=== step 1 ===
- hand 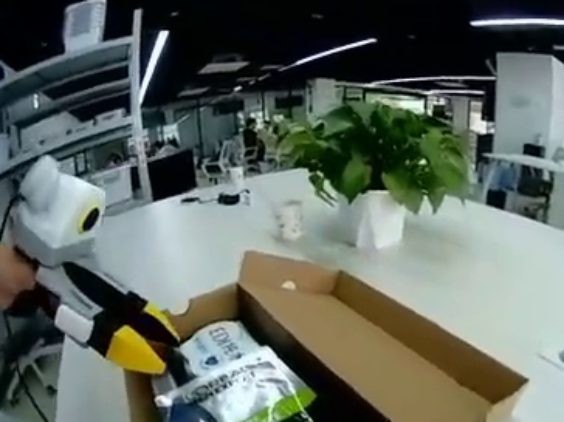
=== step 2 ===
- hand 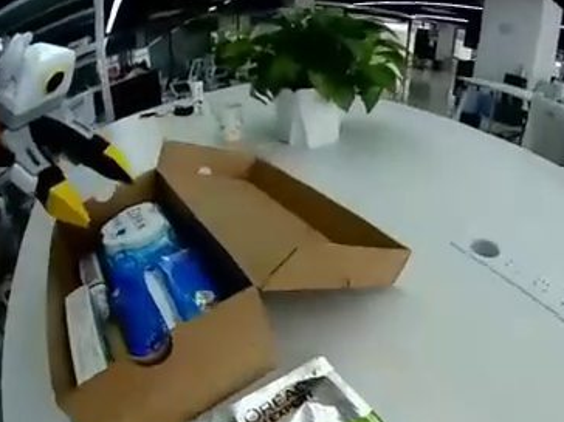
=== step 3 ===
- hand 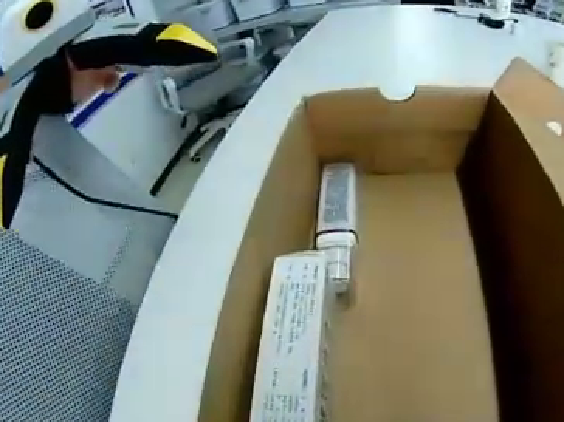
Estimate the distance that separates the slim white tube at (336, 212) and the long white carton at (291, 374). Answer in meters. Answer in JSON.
{"answer_m": 0.13}

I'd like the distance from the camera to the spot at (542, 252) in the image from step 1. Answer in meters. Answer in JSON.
{"answer_m": 0.56}

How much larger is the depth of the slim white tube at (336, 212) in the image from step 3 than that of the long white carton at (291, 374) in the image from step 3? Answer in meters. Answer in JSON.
{"answer_m": 0.11}

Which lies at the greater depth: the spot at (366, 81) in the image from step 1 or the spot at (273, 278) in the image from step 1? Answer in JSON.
{"answer": "spot at (366, 81) in the image from step 1"}

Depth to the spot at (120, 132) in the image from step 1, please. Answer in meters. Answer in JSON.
{"answer_m": 2.24}

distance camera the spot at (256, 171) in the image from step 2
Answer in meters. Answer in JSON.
{"answer_m": 0.50}

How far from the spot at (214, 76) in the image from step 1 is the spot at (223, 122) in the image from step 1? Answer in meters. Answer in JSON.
{"answer_m": 1.06}

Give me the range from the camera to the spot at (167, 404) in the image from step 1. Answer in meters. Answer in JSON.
{"answer_m": 0.22}

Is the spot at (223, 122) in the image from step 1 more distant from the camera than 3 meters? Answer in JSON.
{"answer": true}

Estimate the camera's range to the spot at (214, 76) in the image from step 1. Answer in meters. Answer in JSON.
{"answer_m": 6.48}

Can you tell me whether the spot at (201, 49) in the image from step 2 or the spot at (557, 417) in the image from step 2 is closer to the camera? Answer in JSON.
{"answer": "spot at (557, 417) in the image from step 2"}

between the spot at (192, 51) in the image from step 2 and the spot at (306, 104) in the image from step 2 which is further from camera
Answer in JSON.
{"answer": "spot at (192, 51) in the image from step 2"}

